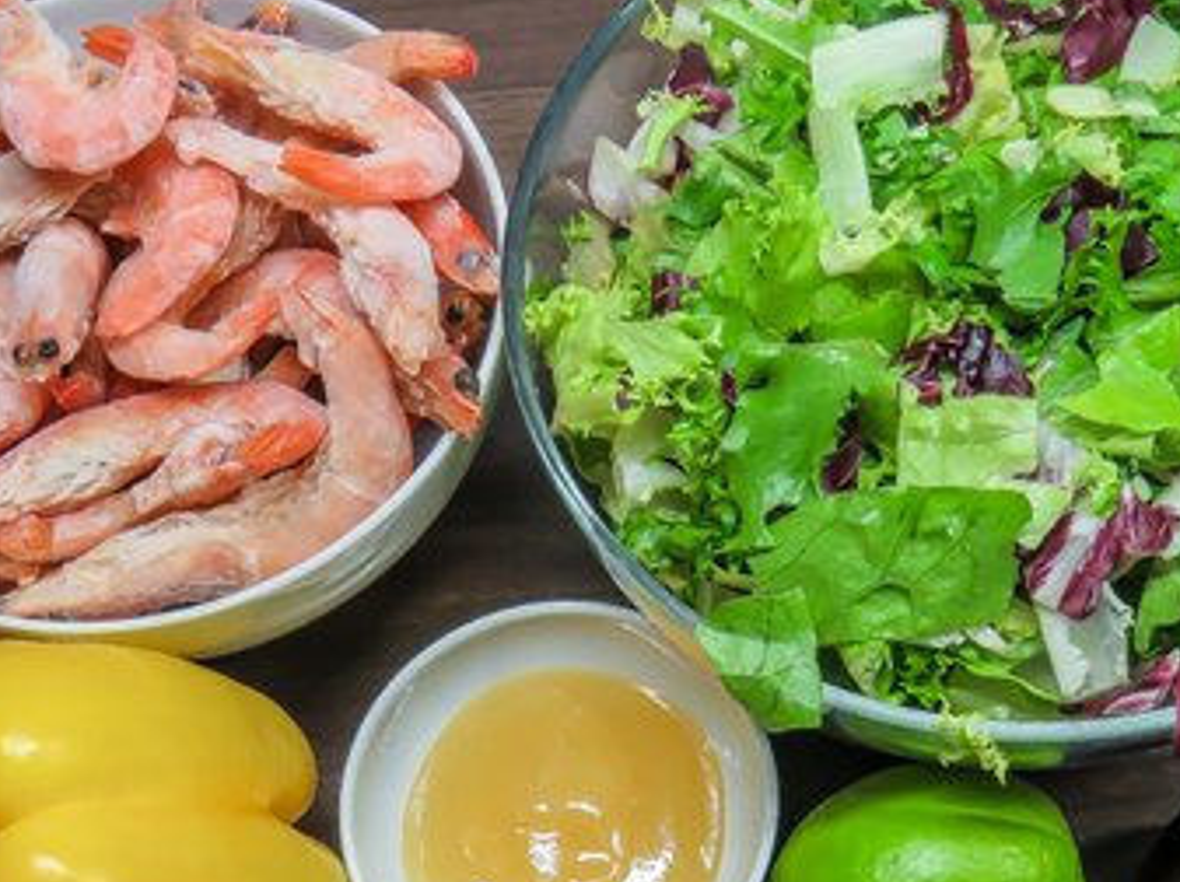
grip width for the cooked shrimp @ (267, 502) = 16 millimeters.
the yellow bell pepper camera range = 542 millimeters.
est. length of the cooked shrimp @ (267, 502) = 82 millimeters.
